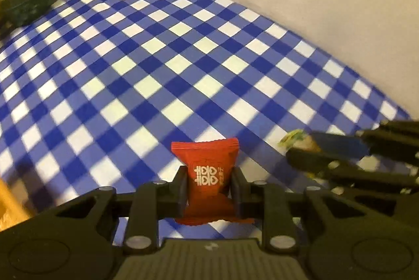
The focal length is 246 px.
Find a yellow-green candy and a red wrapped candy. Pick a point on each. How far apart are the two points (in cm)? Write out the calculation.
Yellow-green candy: pixel (296, 139), depth ≈ 19.6 cm
Red wrapped candy: pixel (205, 164), depth ≈ 14.9 cm
Gap across the image ≈ 7.6 cm
Depth gap = 19.6 - 14.9 = 4.7 cm
Distance = sqrt(gap across the image^2 + depth gap^2) = sqrt(7.6^2 + 4.7^2) = 8.9 cm
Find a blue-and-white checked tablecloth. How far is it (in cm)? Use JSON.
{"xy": [158, 59], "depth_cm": 33.7}
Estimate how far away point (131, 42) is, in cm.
35.4
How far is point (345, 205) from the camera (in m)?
0.076
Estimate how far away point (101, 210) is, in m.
0.074
